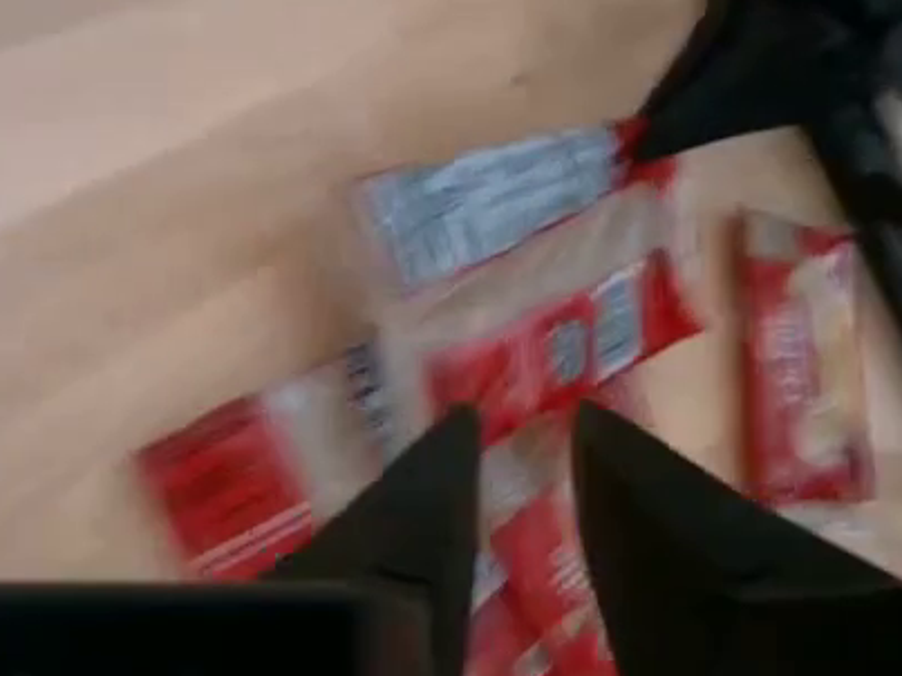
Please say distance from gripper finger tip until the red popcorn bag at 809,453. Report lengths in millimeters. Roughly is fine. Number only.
328
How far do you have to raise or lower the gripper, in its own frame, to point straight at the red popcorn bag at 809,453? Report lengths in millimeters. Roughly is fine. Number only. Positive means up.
-142
